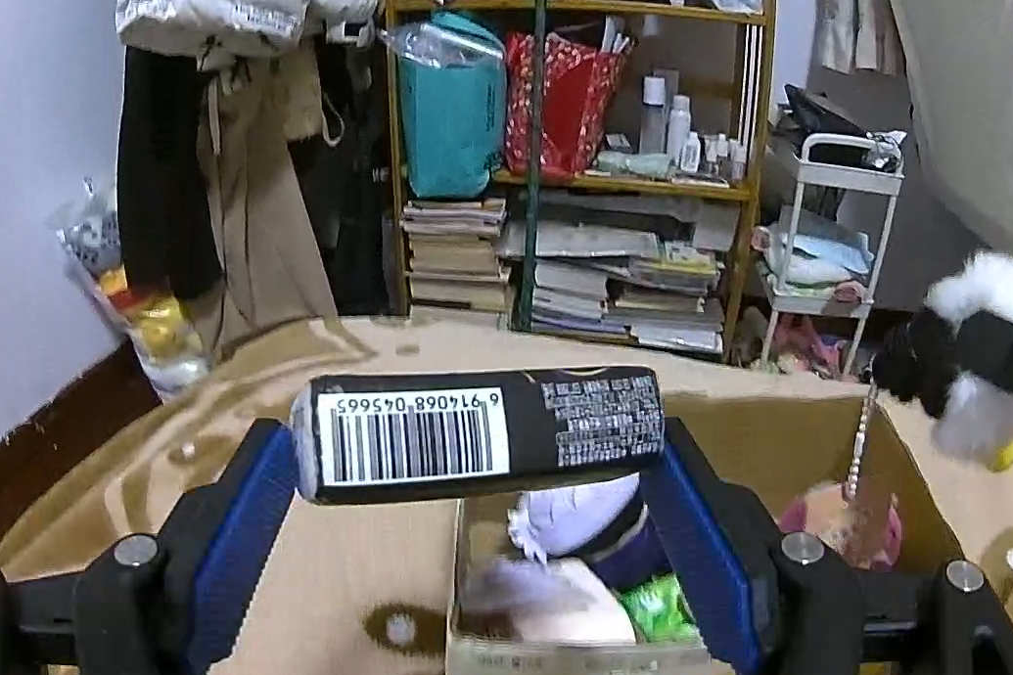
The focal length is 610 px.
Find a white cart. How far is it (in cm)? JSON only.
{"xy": [830, 240], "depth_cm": 97.1}
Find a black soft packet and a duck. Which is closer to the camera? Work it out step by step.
Black soft packet: at (478, 428), depth ≈ 9.4 cm
Duck: at (987, 298), depth ≈ 12.4 cm
Compare the depths: 9.4 < 12.4
Closer: black soft packet
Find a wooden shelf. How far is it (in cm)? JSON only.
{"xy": [575, 181], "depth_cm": 107.7}
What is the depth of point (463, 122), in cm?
103.5
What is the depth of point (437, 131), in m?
1.048
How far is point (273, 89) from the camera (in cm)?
104.4
